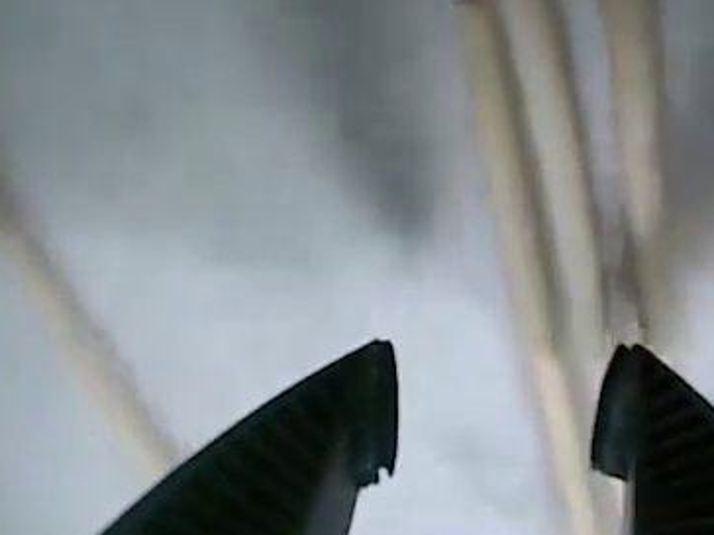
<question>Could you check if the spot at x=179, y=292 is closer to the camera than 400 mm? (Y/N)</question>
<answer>Y</answer>
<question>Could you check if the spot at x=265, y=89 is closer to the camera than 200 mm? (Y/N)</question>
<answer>Y</answer>
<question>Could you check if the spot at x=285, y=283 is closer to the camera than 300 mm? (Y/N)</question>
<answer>Y</answer>
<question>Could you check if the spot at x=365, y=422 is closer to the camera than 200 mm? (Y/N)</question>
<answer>Y</answer>
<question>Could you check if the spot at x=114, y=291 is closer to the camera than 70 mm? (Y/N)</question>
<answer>N</answer>
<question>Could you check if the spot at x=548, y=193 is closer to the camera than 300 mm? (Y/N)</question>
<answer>Y</answer>
